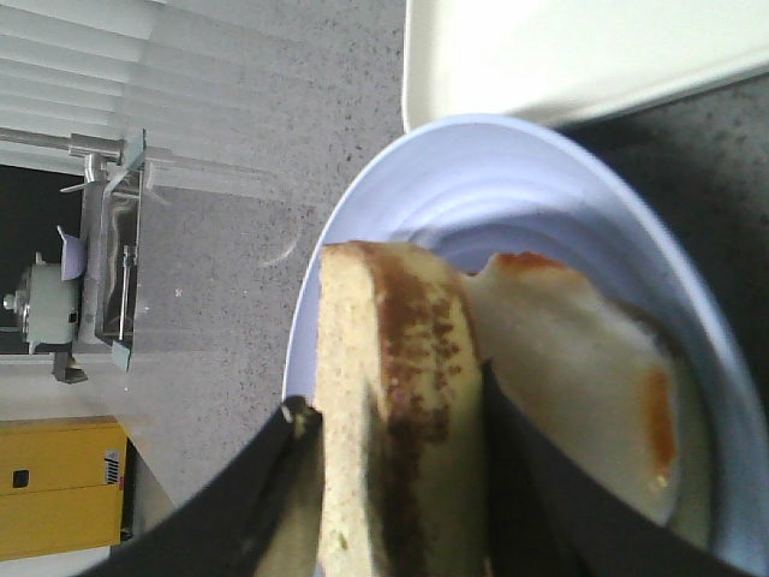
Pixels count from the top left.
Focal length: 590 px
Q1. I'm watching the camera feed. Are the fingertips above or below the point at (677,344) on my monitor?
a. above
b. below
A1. b.

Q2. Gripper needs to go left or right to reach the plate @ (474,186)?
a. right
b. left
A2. a.

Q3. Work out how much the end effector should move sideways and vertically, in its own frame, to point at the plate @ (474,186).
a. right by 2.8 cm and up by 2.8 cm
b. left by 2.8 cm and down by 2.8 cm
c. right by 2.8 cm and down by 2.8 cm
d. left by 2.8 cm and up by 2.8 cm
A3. a.

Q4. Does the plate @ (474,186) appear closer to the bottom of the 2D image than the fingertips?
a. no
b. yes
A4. a.

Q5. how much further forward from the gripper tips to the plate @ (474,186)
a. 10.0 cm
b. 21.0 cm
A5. a.

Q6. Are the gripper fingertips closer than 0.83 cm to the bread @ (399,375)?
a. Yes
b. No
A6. b.

